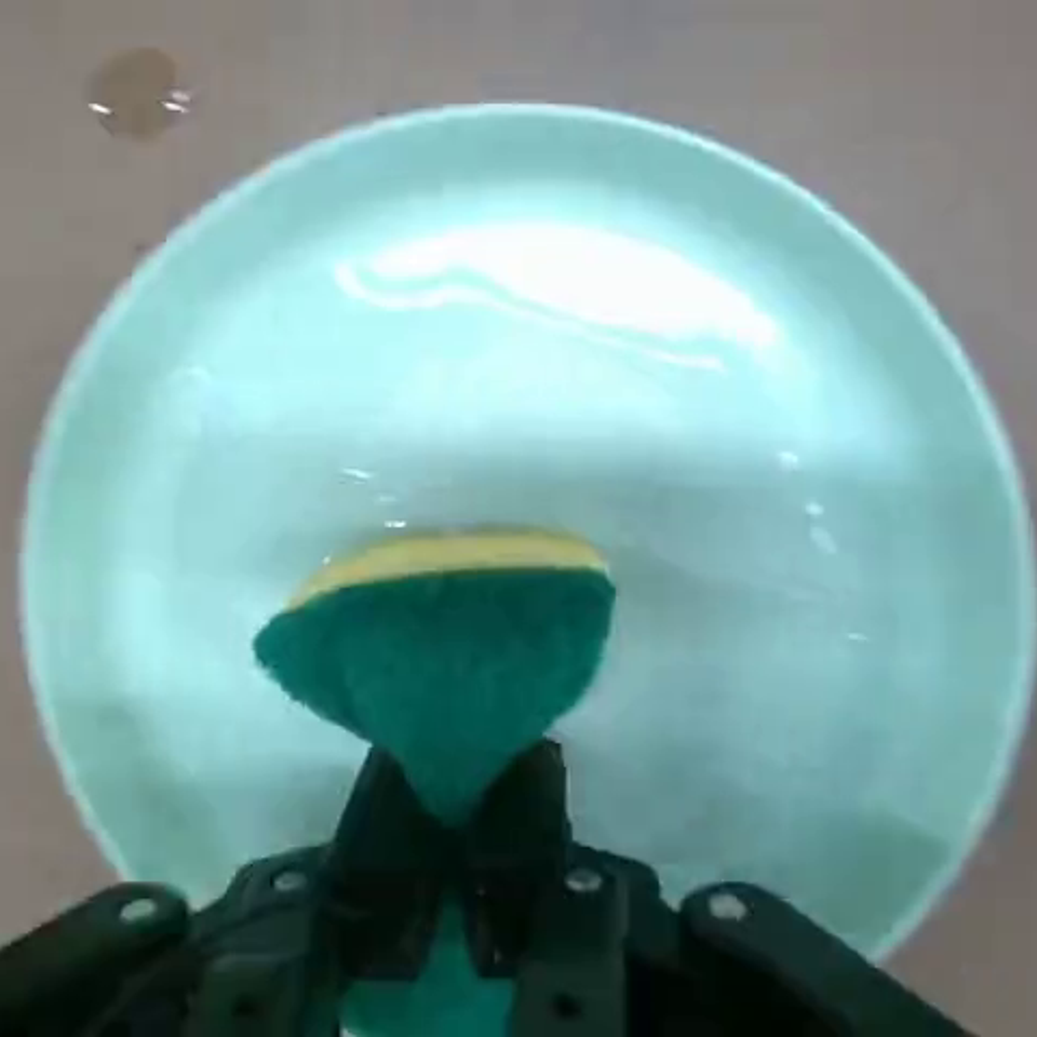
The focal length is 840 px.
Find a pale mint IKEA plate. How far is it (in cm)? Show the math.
Location: (567, 318)
Edges: (33, 474), (1030, 554)
Size in pixels = √((1030 − 33)² + (554 − 474)²) = 1000 px
Real size ≈ 17.9 cm
Depth = focal length × real size ÷ size in pixels = 840 × 17.9 ÷ 1000 = 15.0 cm
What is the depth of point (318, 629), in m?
0.130
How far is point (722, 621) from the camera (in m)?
0.164
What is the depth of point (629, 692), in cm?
16.8
